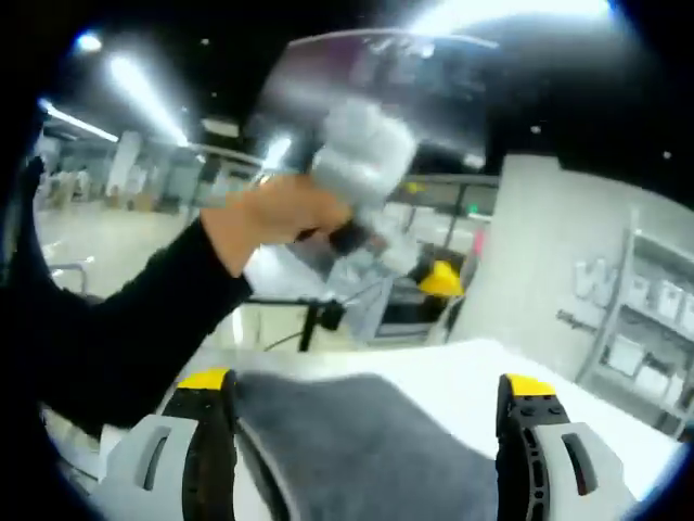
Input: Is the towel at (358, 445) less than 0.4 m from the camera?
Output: yes
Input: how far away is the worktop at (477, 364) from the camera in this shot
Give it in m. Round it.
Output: approximately 0.59 m
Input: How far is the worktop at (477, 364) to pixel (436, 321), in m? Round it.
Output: approximately 2.14 m
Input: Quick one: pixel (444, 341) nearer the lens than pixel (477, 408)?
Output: no
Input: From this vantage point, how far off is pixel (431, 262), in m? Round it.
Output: approximately 0.21 m
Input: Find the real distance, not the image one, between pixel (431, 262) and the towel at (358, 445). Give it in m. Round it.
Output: approximately 0.25 m
